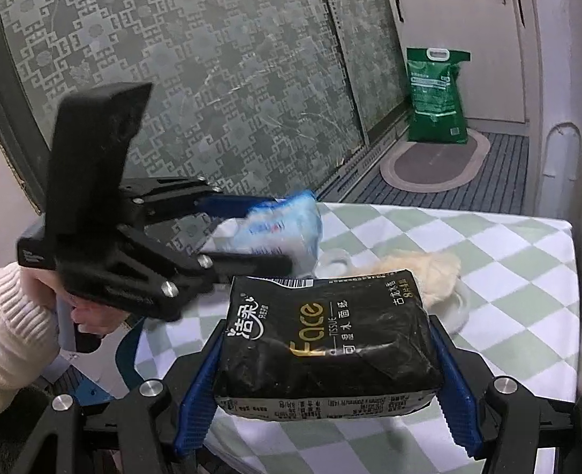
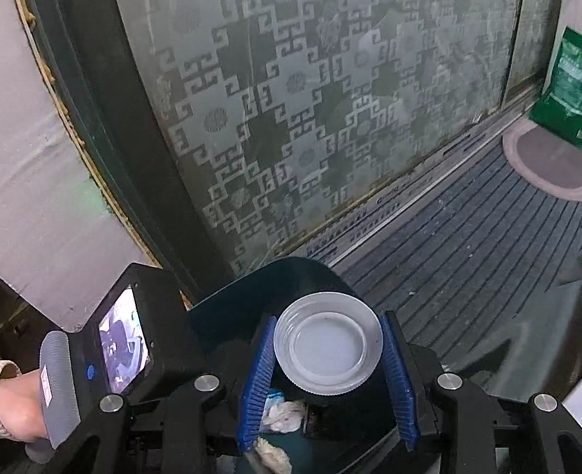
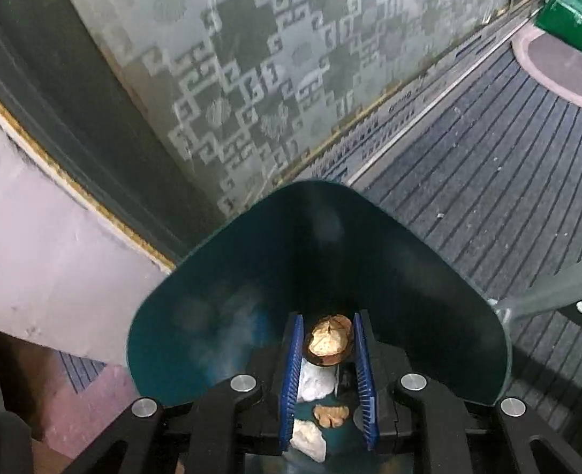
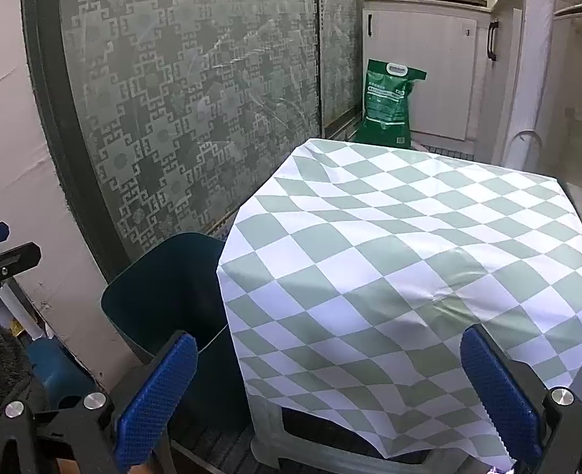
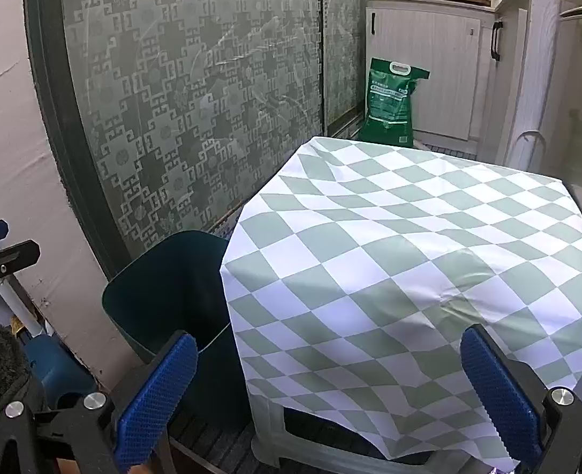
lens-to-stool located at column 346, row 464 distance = 34.8 centimetres
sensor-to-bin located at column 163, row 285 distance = 55.7 centimetres
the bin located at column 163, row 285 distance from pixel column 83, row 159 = 25.9 centimetres
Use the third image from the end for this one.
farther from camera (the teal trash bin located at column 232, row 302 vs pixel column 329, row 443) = Pixel column 329, row 443
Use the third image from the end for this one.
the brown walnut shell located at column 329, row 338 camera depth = 11.9 centimetres
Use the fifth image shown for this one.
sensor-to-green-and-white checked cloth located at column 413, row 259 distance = 21.3 centimetres
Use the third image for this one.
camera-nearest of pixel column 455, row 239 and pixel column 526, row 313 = Pixel column 526, row 313
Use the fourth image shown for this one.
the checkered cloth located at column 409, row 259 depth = 21.6 centimetres
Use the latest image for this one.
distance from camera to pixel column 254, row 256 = 25.0 centimetres
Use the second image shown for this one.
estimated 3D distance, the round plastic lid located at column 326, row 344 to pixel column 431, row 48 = 55.4 centimetres
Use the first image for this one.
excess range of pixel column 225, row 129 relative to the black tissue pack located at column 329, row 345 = 62.3 centimetres
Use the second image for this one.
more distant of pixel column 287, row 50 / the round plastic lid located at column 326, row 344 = Pixel column 287, row 50
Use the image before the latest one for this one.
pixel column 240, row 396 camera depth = 47.2 centimetres
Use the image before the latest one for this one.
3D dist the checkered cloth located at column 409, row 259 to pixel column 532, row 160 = 53.7 centimetres
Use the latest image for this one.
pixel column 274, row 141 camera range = 95.3 centimetres
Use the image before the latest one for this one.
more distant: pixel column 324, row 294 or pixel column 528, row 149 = Pixel column 528, row 149
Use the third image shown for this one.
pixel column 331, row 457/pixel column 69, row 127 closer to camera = Pixel column 69, row 127
